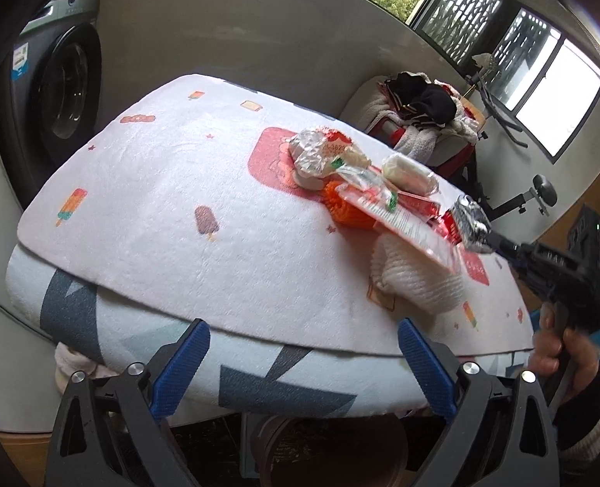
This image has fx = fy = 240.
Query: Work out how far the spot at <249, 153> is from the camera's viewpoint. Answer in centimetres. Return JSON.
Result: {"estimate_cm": 31.2}
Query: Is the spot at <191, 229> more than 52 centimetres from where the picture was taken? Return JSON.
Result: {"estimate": false}
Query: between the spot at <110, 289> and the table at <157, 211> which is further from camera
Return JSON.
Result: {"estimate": "table at <157, 211>"}
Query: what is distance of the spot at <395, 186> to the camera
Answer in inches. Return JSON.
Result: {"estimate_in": 14.2}
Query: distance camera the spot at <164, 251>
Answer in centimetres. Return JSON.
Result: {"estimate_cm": 18.6}
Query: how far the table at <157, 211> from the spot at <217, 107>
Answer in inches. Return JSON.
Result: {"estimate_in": 10.5}
